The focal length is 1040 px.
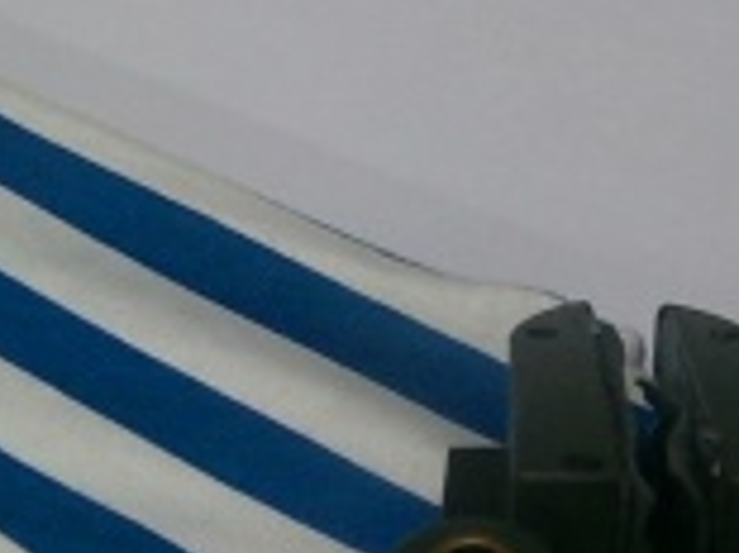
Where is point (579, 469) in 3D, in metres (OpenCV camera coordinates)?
(0.016, 0.014, 0.076)

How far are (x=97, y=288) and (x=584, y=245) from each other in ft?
0.238

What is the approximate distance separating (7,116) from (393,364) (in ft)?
0.271

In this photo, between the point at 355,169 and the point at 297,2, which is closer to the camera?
the point at 355,169

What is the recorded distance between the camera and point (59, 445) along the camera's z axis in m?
0.122

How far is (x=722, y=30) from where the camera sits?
19.6 cm

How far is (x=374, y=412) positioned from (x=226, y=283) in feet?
0.101

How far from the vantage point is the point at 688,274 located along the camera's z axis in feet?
0.521

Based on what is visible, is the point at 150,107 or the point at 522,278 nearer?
the point at 522,278

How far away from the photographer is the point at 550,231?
16.5 centimetres

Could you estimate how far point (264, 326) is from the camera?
0.135 metres

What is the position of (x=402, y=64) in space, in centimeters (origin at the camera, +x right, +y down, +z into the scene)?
(0.7, -3.8, 19.2)

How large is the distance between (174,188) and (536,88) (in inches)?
2.72

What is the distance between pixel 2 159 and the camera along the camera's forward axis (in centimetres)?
16.5

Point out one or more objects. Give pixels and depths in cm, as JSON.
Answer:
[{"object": "striped shirt", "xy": [11, 345], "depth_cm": 13.6}]

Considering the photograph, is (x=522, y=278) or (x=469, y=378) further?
(x=522, y=278)

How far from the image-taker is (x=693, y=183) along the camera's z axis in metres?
0.171

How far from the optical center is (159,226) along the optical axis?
15.1cm
